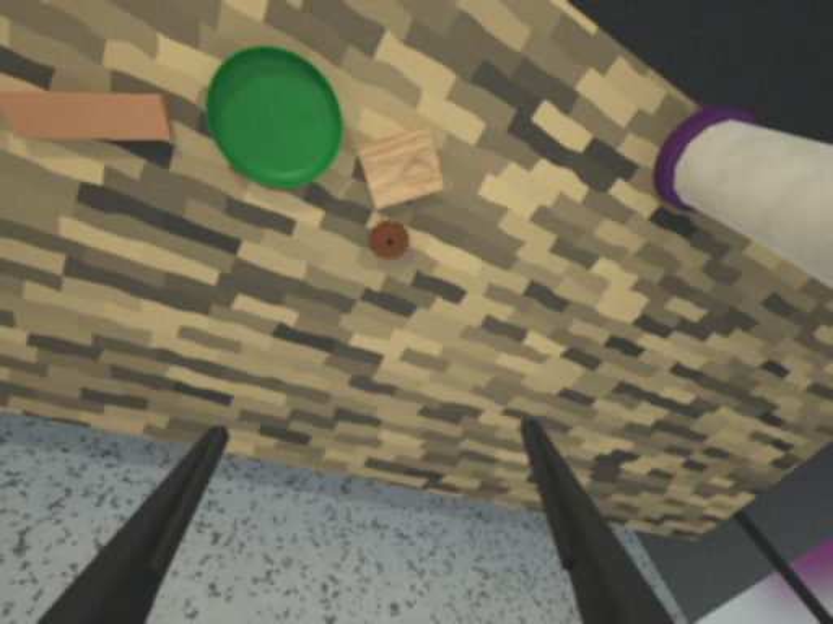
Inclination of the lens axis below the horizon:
55°
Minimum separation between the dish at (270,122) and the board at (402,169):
1.4 centimeters
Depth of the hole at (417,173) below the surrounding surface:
0.5 centimeters
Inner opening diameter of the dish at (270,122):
9.5 centimeters
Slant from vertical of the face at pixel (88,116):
90°
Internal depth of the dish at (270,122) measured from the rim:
1.2 centimeters
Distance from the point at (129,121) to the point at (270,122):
9.6 centimeters
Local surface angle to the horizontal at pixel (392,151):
0°
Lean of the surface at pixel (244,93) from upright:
90°
